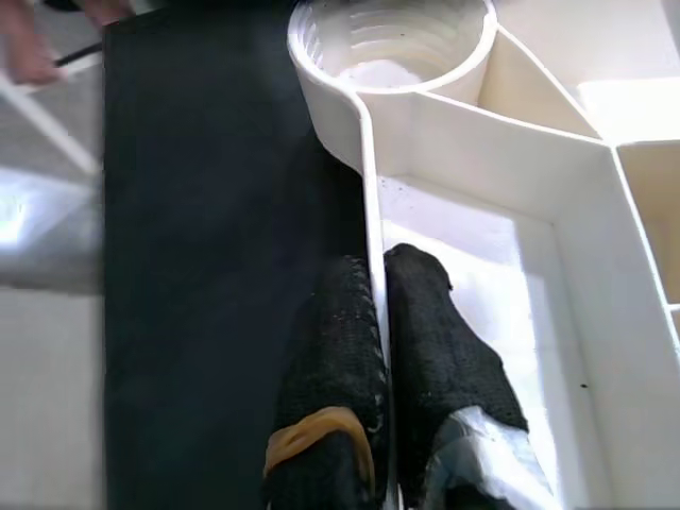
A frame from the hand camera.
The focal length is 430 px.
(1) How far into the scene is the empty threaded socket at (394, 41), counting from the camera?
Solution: Approximately 22.6 cm.
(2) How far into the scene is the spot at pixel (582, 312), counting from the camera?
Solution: Approximately 15.4 cm.
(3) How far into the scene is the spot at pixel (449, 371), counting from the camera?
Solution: Approximately 6.0 cm.
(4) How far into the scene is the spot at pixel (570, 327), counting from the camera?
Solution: Approximately 15.6 cm.
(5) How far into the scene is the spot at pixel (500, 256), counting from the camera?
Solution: Approximately 17.3 cm.
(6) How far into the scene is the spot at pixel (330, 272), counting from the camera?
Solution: Approximately 7.9 cm.
